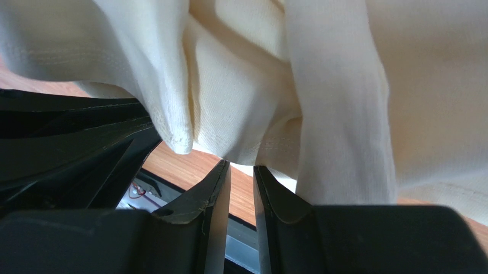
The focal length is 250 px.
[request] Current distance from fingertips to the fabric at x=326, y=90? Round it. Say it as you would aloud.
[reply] Seven centimetres.
